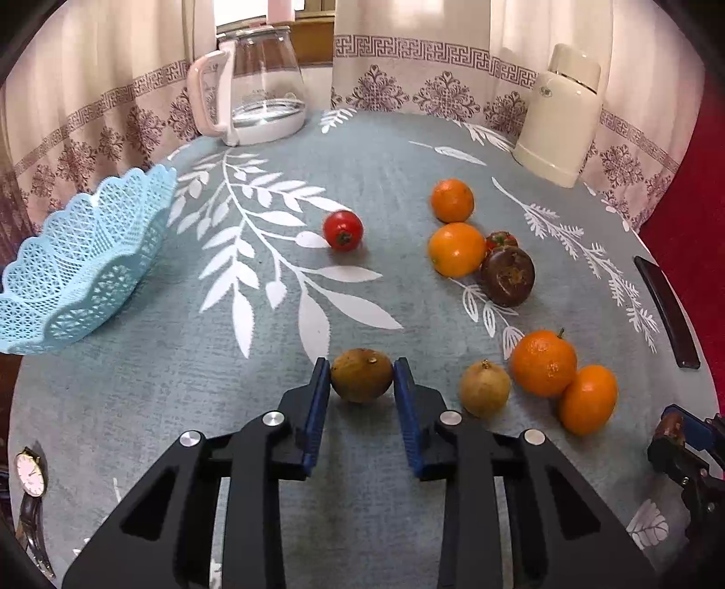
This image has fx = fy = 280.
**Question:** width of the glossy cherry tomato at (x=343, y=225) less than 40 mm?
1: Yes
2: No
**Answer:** 1

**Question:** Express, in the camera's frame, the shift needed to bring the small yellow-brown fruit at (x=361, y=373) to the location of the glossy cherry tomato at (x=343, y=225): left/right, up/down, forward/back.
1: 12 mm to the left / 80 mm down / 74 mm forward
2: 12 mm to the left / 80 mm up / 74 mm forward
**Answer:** 2

